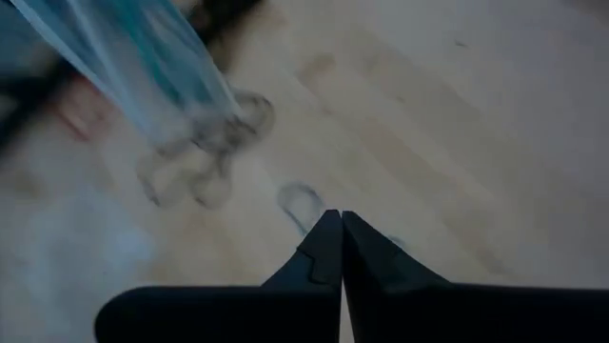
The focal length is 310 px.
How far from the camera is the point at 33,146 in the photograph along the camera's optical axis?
49.6 cm

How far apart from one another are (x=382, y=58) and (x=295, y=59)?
97 mm

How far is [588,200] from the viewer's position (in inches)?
8.10

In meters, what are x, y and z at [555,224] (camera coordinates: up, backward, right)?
(-0.035, -0.208, 0.170)

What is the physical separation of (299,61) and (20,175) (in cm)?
48.8

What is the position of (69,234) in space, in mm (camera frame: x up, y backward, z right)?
(-81, -396, -308)

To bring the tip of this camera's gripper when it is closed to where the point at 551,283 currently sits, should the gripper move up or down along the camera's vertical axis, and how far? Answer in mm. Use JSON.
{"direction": "down", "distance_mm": 54}

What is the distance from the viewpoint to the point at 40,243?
41.3 centimetres

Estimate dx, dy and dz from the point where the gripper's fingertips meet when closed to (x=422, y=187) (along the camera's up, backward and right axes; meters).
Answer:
(0.007, -0.140, 0.083)

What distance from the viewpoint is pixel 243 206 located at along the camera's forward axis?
309 mm

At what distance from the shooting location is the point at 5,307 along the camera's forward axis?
0.399m

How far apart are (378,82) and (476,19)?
0.102 m

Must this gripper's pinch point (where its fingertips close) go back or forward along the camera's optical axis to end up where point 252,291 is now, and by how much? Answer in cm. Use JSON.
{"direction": "back", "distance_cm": 7.3}

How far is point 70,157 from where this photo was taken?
1.469 ft

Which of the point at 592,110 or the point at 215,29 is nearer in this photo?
the point at 592,110

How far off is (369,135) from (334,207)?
0.072 m

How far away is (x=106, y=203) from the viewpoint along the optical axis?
38.8cm

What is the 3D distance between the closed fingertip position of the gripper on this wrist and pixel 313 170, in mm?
184

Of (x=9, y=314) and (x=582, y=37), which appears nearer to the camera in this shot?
(x=582, y=37)

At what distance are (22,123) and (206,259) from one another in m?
0.471

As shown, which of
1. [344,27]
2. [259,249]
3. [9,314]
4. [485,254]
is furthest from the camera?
[9,314]

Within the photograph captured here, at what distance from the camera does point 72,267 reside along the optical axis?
37.4cm

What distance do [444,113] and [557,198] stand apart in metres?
0.101

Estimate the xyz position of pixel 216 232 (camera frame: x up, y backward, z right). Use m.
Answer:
(-0.061, -0.311, -0.091)

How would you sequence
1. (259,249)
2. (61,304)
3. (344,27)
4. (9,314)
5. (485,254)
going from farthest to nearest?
(9,314) > (61,304) > (344,27) > (259,249) > (485,254)

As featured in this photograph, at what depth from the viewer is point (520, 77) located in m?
0.246

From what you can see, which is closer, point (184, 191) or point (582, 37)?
point (582, 37)
